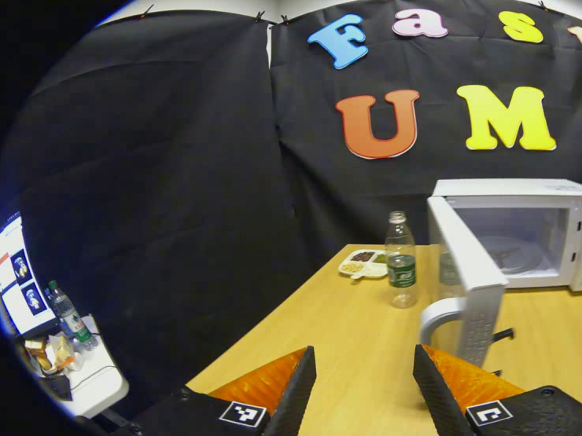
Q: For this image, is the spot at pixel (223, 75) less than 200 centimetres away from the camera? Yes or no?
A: Yes.
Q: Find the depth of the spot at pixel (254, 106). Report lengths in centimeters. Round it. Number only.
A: 88
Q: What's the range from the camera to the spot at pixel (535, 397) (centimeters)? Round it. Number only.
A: 3
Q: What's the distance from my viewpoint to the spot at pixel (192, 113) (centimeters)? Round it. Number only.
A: 77
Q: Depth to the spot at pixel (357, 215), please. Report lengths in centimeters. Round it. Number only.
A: 86
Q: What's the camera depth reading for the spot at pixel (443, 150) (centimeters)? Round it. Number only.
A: 68
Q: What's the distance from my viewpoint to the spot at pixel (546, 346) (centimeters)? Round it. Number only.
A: 18
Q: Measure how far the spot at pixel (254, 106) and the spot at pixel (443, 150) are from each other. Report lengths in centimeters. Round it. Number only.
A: 71
